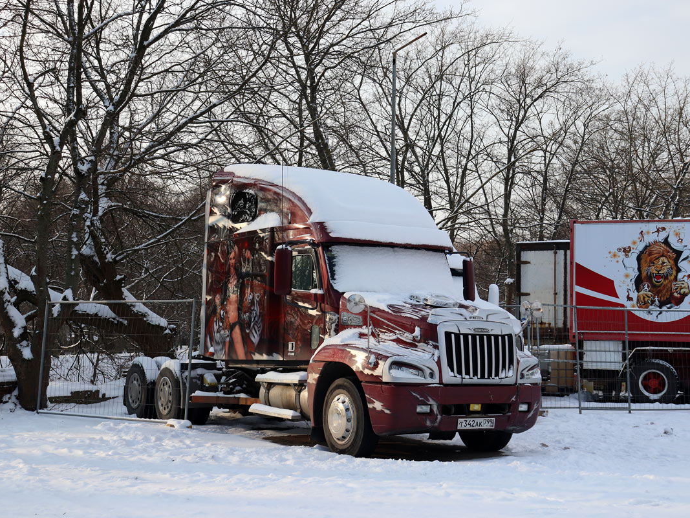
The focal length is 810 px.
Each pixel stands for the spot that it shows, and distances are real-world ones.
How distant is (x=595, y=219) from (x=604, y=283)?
21.5m

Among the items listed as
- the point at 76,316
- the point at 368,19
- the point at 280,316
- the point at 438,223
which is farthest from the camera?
the point at 438,223

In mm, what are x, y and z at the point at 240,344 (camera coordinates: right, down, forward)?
(-1535, 1263, 11865)

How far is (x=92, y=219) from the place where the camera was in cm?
1701

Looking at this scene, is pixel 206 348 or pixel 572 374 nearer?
pixel 206 348

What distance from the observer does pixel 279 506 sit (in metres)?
6.12

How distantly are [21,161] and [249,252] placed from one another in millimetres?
6823

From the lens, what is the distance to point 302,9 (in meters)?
18.6

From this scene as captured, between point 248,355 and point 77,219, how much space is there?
5247 millimetres

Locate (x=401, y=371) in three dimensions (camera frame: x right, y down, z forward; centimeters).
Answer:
(63, 126, 896)

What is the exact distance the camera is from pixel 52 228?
2029cm

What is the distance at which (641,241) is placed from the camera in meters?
17.5

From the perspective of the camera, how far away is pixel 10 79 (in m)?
14.8

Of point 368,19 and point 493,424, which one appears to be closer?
point 493,424

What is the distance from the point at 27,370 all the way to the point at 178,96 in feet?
21.6

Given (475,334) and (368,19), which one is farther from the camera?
(368,19)

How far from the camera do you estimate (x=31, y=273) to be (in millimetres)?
18288

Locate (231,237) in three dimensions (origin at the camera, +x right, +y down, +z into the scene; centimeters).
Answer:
(-173, -32, 1233)

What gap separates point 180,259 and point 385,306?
37.0 feet

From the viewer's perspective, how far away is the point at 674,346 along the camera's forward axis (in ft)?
55.5

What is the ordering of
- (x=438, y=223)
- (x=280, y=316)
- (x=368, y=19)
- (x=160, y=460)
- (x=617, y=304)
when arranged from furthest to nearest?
(x=438, y=223) > (x=368, y=19) > (x=617, y=304) > (x=280, y=316) > (x=160, y=460)

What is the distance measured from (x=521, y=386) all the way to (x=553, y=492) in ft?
9.47

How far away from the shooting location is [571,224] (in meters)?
17.8
